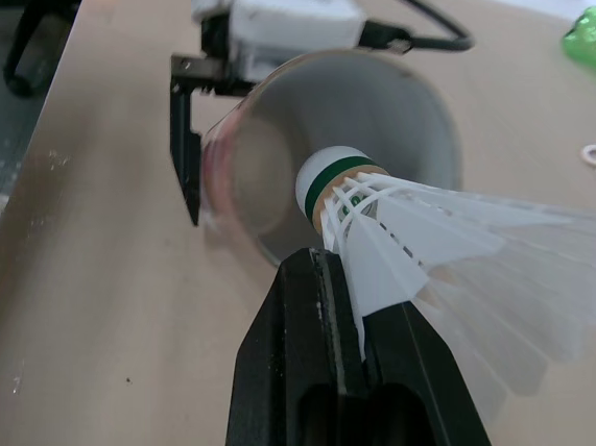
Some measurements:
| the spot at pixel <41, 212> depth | 9.0 inches |
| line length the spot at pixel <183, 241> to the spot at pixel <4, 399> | 4.3 inches |
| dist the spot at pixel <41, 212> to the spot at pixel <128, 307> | 3.2 inches |
